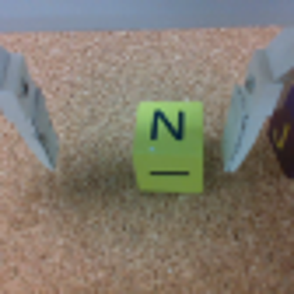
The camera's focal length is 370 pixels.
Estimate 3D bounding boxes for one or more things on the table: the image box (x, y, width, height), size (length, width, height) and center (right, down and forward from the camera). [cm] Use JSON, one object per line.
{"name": "yellow-green letter cube", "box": [133, 102, 70, 90], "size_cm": [3.5, 3.4, 3.6], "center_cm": [1.3, 0.1, 19.7]}

